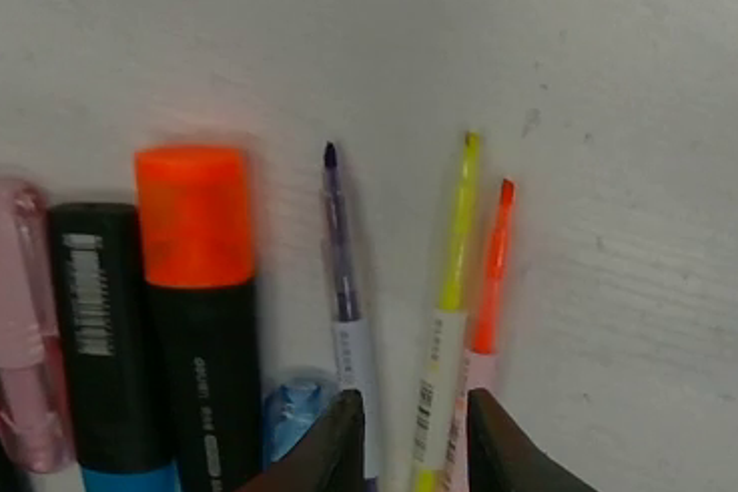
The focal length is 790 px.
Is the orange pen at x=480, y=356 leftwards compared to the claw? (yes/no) No.
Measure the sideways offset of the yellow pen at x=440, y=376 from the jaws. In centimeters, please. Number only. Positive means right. 0.6
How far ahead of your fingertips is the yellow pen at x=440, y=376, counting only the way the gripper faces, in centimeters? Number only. 3.8
